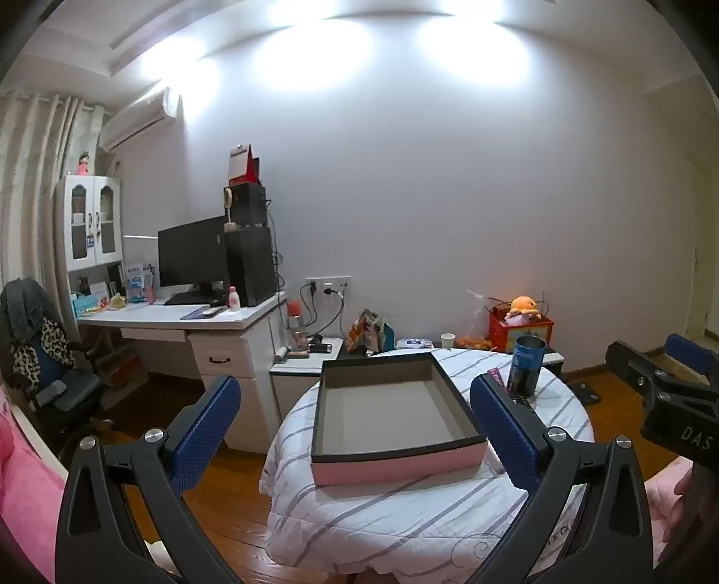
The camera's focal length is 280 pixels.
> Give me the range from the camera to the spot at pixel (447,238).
133.8 cm or so.
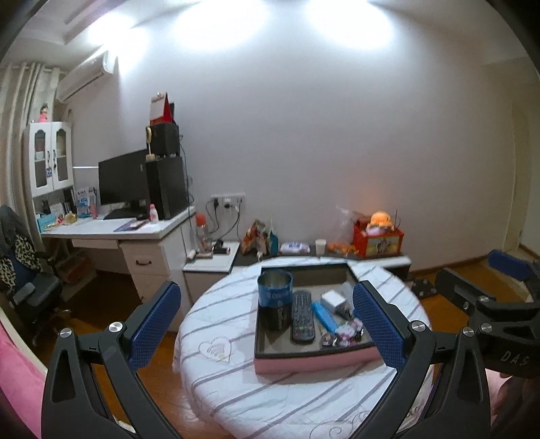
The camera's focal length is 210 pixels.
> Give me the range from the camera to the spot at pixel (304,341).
33.7 cm or so.
